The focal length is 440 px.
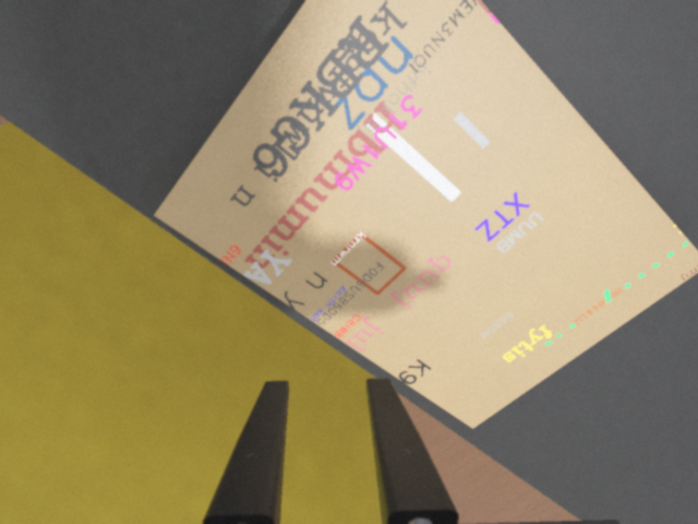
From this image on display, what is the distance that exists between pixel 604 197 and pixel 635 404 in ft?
0.442

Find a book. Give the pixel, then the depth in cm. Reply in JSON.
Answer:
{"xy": [429, 201], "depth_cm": 15.8}

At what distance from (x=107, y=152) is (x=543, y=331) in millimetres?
186

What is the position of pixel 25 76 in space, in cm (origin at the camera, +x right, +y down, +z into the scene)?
(-10.9, -6.2, 14.3)

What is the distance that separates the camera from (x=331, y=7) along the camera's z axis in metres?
0.127

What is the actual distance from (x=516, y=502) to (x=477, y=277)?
1.496 m

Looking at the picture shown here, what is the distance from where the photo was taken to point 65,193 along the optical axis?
1.852 feet

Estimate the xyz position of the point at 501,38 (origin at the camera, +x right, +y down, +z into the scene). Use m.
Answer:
(0.045, -0.066, 0.134)

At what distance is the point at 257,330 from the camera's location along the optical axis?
66.9 cm

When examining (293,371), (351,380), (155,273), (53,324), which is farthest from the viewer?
(351,380)

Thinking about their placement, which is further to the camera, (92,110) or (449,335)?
(449,335)

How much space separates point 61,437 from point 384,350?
0.328 m

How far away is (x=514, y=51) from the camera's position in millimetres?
136

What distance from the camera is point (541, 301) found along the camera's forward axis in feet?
0.597

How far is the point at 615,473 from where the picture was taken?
26.3cm

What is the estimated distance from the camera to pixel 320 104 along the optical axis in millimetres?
140

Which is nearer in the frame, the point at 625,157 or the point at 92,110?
the point at 92,110

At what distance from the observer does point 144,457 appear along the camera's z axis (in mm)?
402
